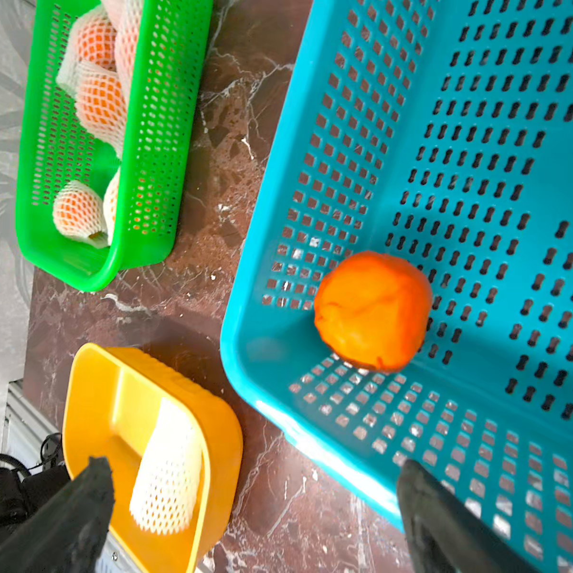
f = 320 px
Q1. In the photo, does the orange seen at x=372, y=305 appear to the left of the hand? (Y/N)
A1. N

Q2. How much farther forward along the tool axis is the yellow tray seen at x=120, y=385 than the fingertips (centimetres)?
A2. roughly 27.1 centimetres

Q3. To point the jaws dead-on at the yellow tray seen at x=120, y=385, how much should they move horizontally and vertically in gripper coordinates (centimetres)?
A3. 17.9 centimetres to the left, then 21.5 centimetres down

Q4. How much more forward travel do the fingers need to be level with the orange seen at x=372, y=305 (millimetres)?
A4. roughly 100 millimetres

